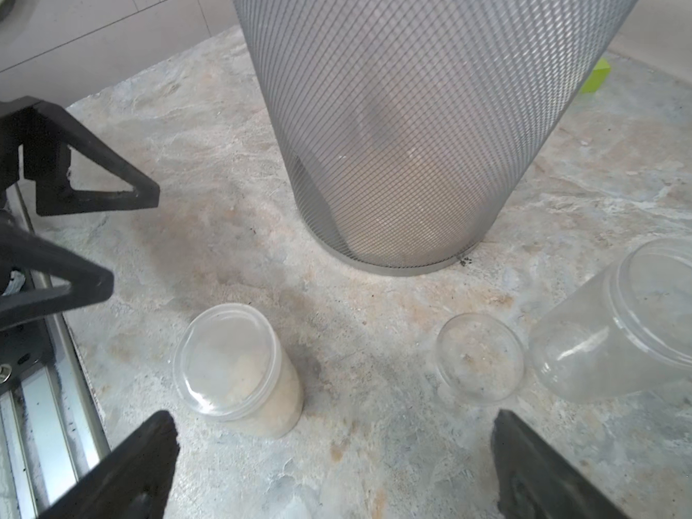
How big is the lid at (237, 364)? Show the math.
Real size ~ 5.7 cm
Edge pixels: (178, 344), (275, 377)
Size in pixels = sqrt((275 - 178)**2 + (377 - 344)**2) = 102 px
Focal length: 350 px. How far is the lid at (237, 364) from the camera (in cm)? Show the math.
Distance from the camera = focal length * real size / size in pixels = 350 * 5.7 / 102 = 19.6 cm
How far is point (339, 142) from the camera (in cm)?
20.8
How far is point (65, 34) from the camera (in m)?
0.519
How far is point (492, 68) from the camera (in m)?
0.158
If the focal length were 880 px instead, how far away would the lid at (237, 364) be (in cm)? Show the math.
Distance from the camera = focal length * real size / size in pixels = 880 * 5.7 / 102 = 49.2 cm
